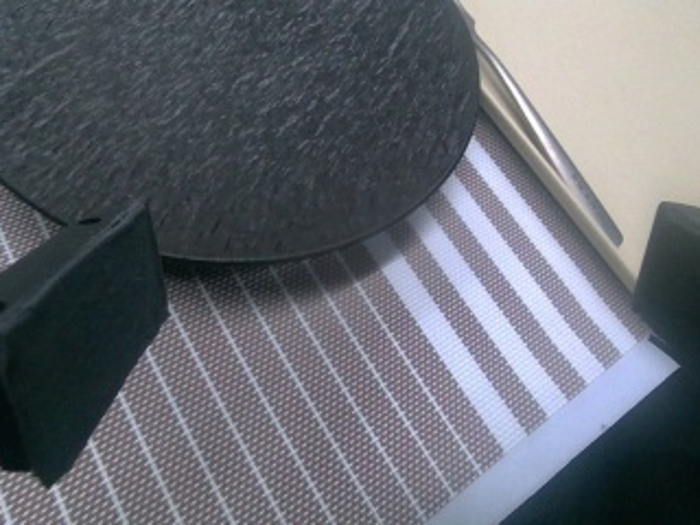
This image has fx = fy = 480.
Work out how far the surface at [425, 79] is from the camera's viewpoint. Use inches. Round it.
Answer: 8 inches.
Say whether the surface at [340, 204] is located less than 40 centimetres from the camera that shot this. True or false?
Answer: True.
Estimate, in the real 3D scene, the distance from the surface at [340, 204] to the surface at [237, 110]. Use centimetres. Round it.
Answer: 6 centimetres.
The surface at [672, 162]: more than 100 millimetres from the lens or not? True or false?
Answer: True.
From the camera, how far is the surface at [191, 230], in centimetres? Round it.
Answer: 16 centimetres.
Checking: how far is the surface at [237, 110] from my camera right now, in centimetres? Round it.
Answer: 20 centimetres.
